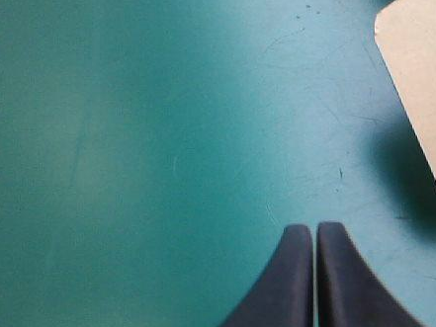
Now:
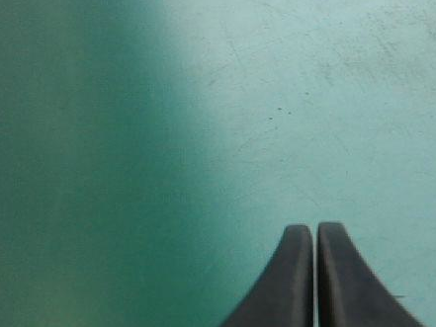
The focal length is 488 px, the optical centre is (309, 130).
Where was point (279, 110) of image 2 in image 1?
[307, 7]
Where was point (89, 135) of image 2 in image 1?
[112, 16]
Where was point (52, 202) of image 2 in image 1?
[84, 89]
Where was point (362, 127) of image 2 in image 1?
hidden
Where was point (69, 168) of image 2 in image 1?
[96, 53]
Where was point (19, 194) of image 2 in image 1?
[50, 76]
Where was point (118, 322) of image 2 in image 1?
[155, 215]
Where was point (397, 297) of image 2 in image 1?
[404, 219]
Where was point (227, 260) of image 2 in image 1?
[252, 167]
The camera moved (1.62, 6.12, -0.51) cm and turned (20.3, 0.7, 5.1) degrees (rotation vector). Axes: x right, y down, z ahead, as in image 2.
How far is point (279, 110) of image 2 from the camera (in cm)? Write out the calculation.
Same point in image 1: (307, 7)
Lens distortion: small
With the camera's turn undone = (307, 7) rotated by (-20.3, -0.7, -5.1) degrees = (298, 183)
Shift in y = 183 − 110 = 73 px
Pixels from centre = 183 − 130 = 53 px
Depth = (focal length × move down − pixels from centre × move ahead) / shift = (488 × 6.12 − 53 × (-0.51)) / 73 = (2986.56 − (-27.03)) / 73 = 3013.59 / 73 = 41.3 cm
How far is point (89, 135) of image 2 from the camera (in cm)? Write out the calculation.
Same point in image 1: (112, 16)
Lens distortion: small
With the camera's turn undone = (112, 16) rotated by (-20.3, -0.7, -5.1) degrees = (106, 209)
Shift in y = 209 − 135 = 74 px
Pixels from centre = 209 − 130 = 79 px
Depth = (focal length × move down − pixels from centre × move ahead) / shift = (488 × 6.12 − 79 × (-0.51)) / 74 = (2986.56 − (-40.29)) / 74 = 3026.85 / 74 = 40.9 cm
